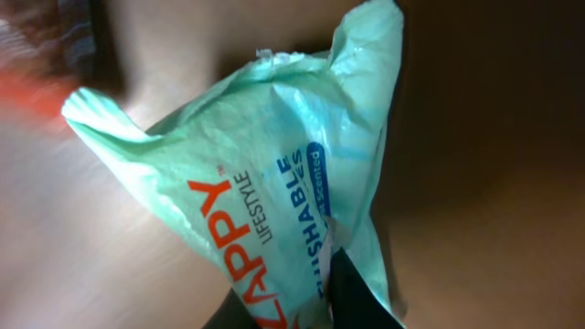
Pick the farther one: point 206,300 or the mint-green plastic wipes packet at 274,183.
Point 206,300.
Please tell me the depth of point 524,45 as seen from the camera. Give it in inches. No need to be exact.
3 in.
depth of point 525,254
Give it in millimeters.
116 mm.
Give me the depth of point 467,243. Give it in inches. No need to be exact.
4 in.
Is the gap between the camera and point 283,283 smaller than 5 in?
Yes.
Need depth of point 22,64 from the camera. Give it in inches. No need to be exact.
3 in.
